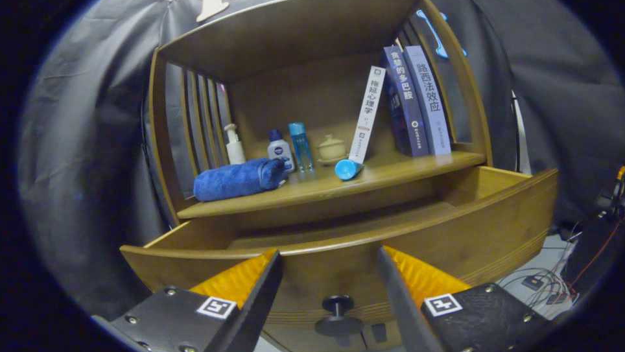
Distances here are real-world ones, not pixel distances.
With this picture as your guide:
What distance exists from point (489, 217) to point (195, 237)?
0.42m

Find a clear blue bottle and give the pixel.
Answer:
(301, 146)

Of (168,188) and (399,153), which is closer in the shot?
(168,188)

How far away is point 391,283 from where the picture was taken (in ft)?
0.34

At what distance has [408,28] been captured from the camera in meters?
0.34

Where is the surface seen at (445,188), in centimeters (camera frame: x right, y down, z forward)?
(26.9, 3.2, 37.4)

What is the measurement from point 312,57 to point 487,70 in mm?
745

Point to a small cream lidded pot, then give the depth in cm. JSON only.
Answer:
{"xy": [332, 148], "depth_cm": 51.2}

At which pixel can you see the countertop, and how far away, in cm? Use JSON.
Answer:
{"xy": [406, 171], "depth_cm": 28.5}

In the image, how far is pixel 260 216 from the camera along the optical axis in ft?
1.57

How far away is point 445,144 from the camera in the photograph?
0.33 metres

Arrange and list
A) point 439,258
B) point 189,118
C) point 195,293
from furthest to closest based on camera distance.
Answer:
point 189,118 → point 439,258 → point 195,293

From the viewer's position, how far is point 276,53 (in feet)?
1.56

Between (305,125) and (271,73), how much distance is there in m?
0.23

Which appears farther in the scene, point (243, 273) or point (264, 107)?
point (264, 107)

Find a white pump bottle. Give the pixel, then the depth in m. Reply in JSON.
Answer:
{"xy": [234, 146], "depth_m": 0.544}

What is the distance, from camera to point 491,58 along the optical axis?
53.5 centimetres

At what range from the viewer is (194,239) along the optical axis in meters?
0.32

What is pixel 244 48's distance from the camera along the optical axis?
0.41 meters

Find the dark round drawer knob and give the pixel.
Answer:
[337,316]

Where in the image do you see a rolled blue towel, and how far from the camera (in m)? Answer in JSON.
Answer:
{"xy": [238, 179], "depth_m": 0.358}

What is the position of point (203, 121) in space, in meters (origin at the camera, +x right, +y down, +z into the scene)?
(-0.296, -0.163, 0.499)

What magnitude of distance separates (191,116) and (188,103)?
0.04 m
